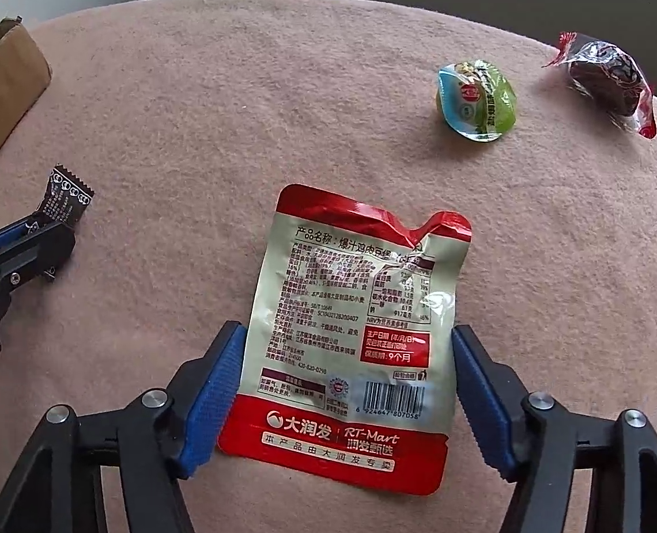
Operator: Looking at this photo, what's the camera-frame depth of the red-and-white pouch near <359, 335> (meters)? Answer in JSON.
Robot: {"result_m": 0.110}
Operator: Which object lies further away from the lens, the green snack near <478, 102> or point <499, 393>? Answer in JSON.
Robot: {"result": "green snack near <478, 102>"}
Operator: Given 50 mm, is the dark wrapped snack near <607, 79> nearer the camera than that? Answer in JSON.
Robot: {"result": false}
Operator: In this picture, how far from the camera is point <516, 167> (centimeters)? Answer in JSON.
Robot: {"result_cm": 13.9}
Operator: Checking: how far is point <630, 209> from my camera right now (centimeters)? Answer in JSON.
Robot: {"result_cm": 12.9}
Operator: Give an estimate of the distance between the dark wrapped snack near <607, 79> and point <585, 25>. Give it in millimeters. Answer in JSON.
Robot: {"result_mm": 538}
